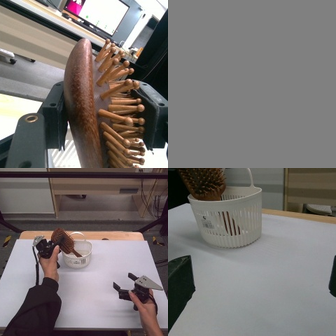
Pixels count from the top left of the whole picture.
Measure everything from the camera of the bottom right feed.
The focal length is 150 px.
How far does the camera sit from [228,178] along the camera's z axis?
167.8 centimetres

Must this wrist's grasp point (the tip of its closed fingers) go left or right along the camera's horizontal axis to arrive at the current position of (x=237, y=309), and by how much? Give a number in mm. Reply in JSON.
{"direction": "left", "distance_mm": 24}

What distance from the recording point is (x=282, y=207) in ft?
4.995

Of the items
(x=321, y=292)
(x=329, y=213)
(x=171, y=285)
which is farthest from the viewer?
(x=329, y=213)

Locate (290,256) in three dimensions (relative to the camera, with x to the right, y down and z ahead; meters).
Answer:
(0.070, 0.008, 0.282)

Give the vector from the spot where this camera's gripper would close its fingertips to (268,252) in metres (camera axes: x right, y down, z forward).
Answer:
(0.026, -0.006, 0.186)

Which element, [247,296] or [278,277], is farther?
[278,277]

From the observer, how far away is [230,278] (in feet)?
0.803

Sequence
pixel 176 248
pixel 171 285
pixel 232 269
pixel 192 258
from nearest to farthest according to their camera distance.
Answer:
pixel 171 285
pixel 232 269
pixel 192 258
pixel 176 248

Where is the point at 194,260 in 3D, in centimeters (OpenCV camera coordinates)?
(-11.3, 1.7, 29.5)

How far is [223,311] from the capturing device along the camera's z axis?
0.196 metres

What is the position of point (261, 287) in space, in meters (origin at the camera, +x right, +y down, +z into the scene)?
(0.014, 0.052, 0.225)

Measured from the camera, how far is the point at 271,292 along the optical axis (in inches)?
8.51

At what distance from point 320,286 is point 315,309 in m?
0.041

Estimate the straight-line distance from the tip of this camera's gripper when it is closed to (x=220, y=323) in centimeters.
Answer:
11.4

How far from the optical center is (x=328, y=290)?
211mm

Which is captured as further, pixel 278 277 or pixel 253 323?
pixel 278 277

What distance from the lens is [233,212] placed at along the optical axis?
0.272m

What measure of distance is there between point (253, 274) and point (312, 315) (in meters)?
0.105

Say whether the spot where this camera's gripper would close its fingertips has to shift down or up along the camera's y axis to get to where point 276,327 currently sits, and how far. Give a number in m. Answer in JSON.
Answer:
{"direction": "down", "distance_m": 0.079}

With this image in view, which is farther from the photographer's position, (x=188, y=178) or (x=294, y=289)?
(x=188, y=178)

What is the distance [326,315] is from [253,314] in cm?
8.7

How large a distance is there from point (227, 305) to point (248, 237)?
153 millimetres

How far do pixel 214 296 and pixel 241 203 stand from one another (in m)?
0.161

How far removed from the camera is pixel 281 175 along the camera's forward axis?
53.69 inches

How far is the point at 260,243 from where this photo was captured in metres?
0.330
